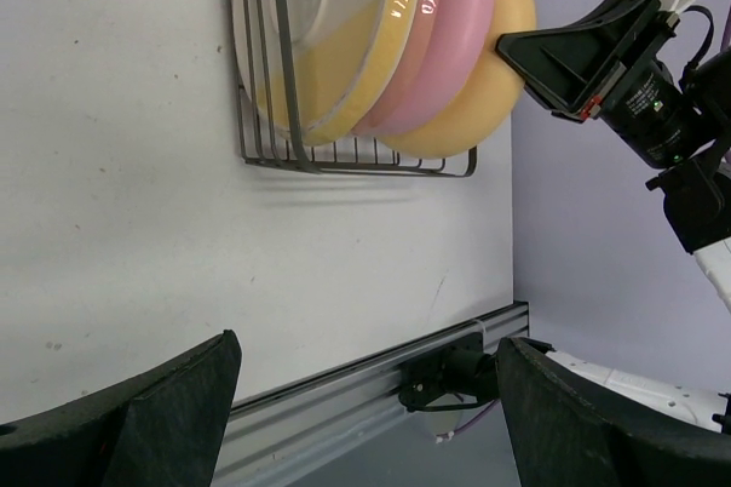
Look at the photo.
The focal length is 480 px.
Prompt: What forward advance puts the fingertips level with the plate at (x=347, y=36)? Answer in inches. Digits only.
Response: 8.3

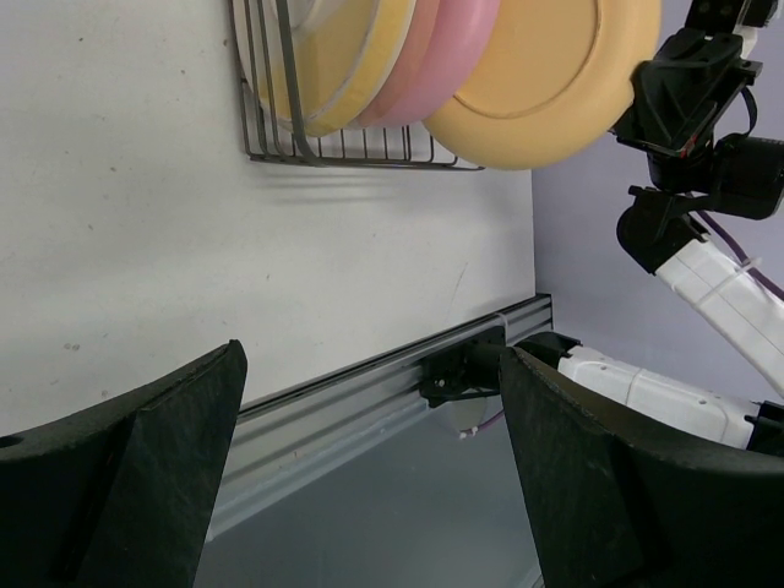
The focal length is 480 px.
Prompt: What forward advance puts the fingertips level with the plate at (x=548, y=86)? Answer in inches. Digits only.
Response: 10.5

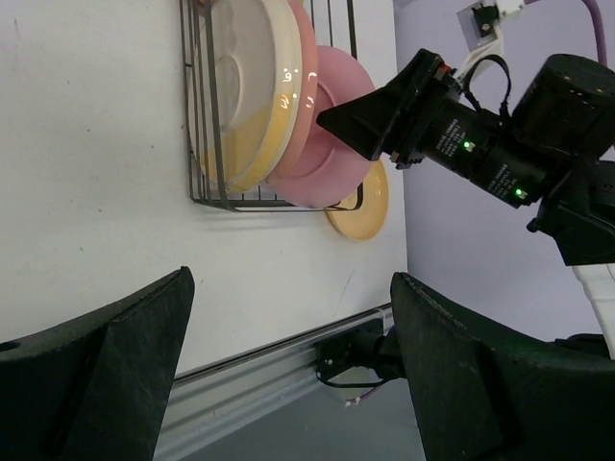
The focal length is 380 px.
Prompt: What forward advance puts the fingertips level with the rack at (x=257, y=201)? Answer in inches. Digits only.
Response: 12.0

